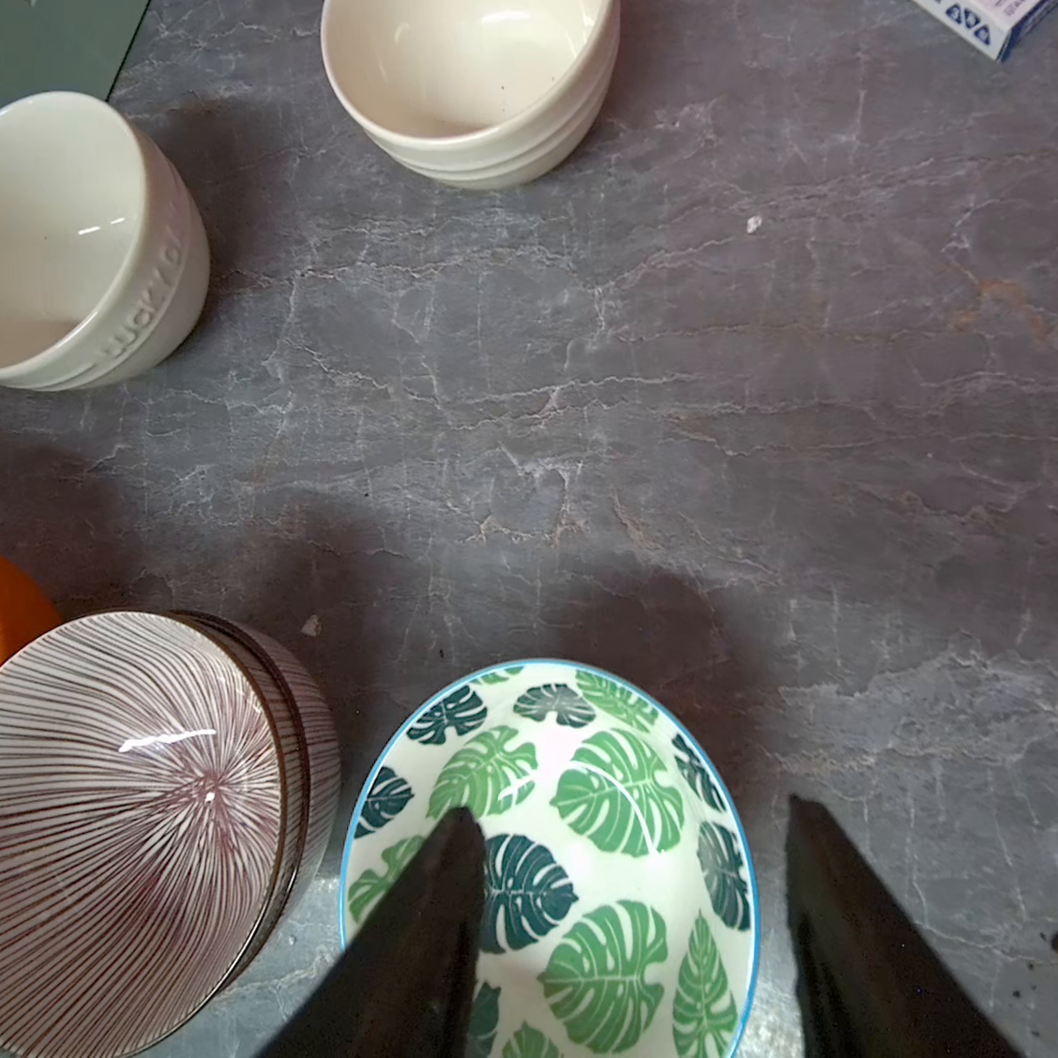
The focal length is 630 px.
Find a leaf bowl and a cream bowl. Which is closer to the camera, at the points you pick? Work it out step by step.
Leaf bowl: at (619, 938), depth ≈ 20.9 cm
Cream bowl: at (469, 28), depth ≈ 28.2 cm
Comparison: 20.9 < 28.2
Closer to the camera: leaf bowl
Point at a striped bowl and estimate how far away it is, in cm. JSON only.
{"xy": [125, 825], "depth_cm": 22.0}
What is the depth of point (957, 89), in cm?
25.7
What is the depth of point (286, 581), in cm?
26.8
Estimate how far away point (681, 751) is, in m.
0.179
